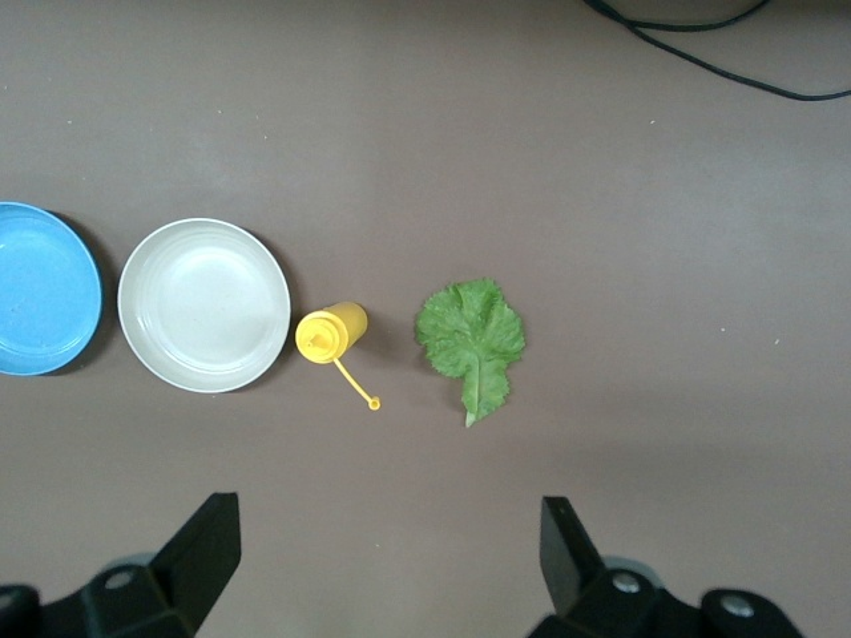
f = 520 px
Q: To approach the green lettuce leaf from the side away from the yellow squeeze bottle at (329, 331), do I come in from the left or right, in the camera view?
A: right
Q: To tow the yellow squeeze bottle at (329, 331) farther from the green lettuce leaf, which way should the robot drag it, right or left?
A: left
